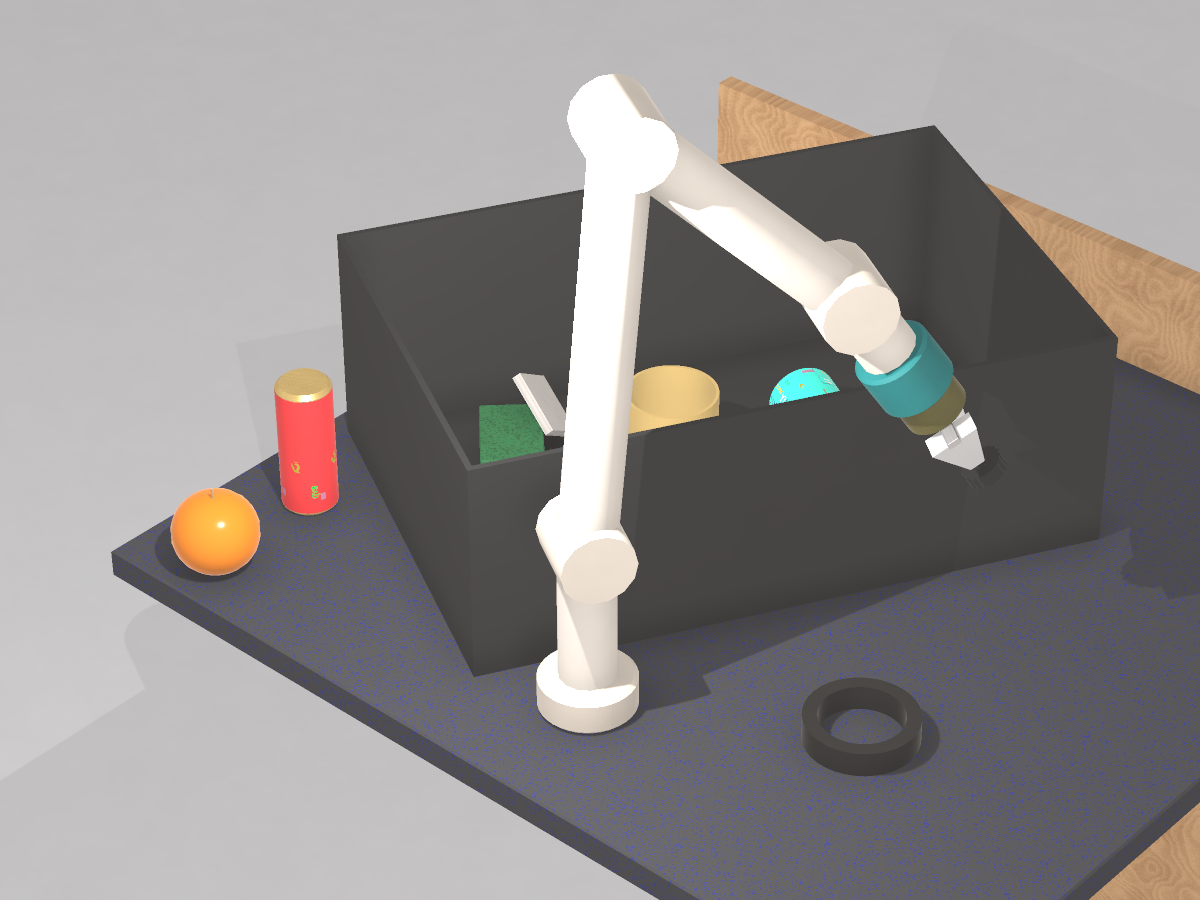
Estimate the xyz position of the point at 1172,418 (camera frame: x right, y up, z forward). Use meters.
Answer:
(0.550, 0.030, 3.357)

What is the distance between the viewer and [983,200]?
3.29m

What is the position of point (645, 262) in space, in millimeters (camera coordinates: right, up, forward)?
(44, 180, 3349)

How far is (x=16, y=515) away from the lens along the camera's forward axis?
447.1cm

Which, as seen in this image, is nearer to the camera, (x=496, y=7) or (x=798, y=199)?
(x=798, y=199)

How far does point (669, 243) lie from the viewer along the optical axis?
3346 mm

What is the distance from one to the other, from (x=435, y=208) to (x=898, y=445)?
2.12m

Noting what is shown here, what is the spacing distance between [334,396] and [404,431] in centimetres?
159.1

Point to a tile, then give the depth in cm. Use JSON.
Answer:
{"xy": [542, 403], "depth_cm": 328.2}

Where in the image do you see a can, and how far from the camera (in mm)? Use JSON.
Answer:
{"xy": [306, 441], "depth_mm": 3182}

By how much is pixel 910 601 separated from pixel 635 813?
379 millimetres

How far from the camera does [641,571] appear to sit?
303.6 centimetres

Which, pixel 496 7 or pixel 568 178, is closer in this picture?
pixel 568 178

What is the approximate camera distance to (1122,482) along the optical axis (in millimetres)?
3271

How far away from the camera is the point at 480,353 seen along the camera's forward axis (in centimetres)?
334.3

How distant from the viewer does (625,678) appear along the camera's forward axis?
2979 millimetres

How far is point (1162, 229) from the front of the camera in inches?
198.08

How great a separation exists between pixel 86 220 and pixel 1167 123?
162.5 cm

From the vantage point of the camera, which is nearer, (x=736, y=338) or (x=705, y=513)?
(x=705, y=513)
